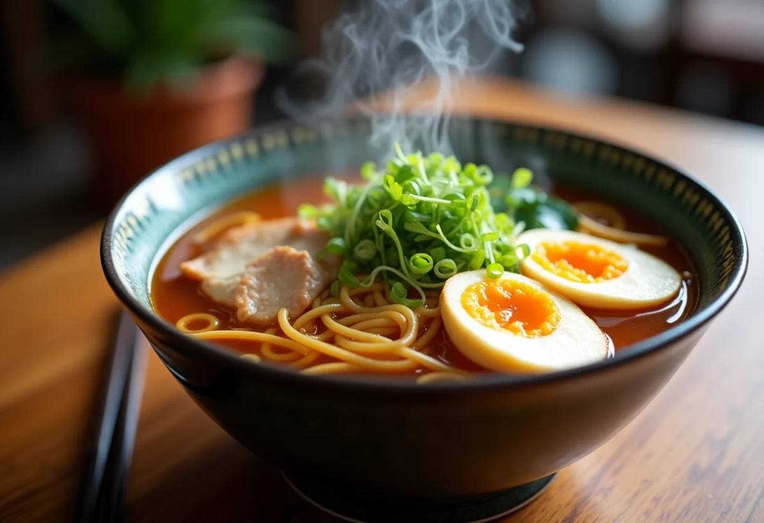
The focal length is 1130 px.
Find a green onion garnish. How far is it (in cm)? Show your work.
Pixel: (419, 225)
Edge pixels: (302, 216), (515, 222)
Size in the image = √((515 − 302)² + (222 − 216)²) = 213 px
Physical size ≈ 7.2 cm
Distance = focal length × physical size ÷ size in the image = 1130 × 7.2 ÷ 213 = 38.2 cm
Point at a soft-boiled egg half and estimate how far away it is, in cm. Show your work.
Pixel: (518, 324)
Edge pixels: (440, 301), (608, 351)
Size in the image = √((608 − 440)² + (351 − 301)²) = 175 px
Physical size ≈ 5.4 cm
Distance = focal length × physical size ÷ size in the image = 1130 × 5.4 ÷ 175 = 34.9 cm
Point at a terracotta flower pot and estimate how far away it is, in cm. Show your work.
Pixel: (160, 119)
Edge pixels: (91, 142), (257, 86)
Size in the image = √((257 − 91)² + (142 − 86)²) = 175 px
Physical size ≈ 12.0 cm
Distance = focal length × physical size ÷ size in the image = 1130 × 12.0 ÷ 175 = 77.5 cm
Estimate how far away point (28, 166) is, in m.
0.960
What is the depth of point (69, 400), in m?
0.392
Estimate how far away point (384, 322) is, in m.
0.368
